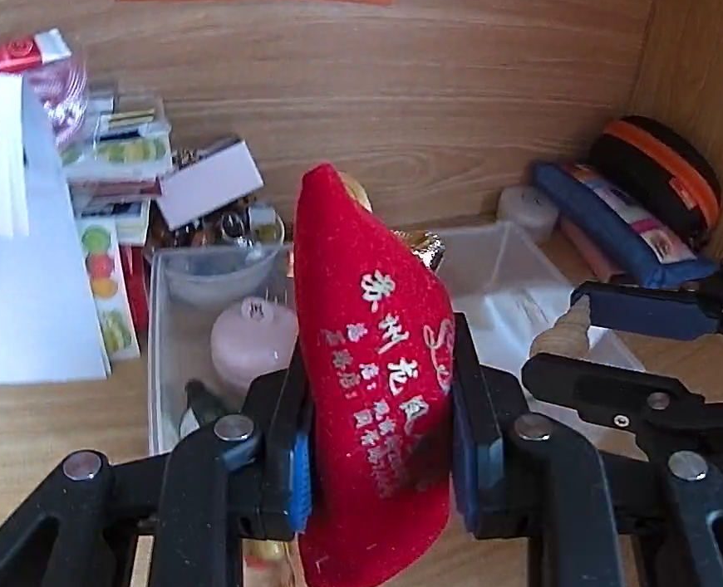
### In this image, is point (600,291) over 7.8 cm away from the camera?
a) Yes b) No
a

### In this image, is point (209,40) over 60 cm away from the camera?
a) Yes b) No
b

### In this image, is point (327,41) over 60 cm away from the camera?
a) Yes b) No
b

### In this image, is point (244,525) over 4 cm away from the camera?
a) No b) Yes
b

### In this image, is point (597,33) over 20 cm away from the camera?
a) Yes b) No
a

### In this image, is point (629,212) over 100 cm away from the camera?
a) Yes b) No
b

